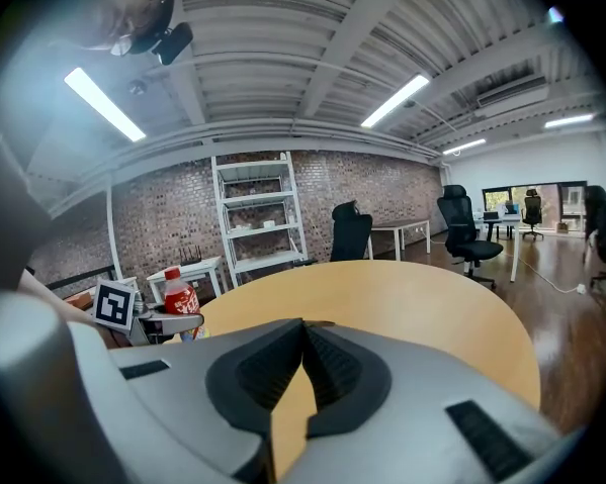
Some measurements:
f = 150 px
Locate a bottle with one point.
=> (181, 292)
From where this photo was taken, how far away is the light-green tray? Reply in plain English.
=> No light-green tray in view, so I can't say.
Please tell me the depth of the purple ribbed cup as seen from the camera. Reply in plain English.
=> I can't tell, because I don't see any purple ribbed cup.
Camera distance of the spot at (357, 321)? Reply in plain English.
=> The distance from the camera to the spot at (357, 321) is 0.35 m.
How far from the camera would you say the spot at (334, 125) is? Reply in plain English.
=> From the lens, the spot at (334, 125) is about 2.11 m away.
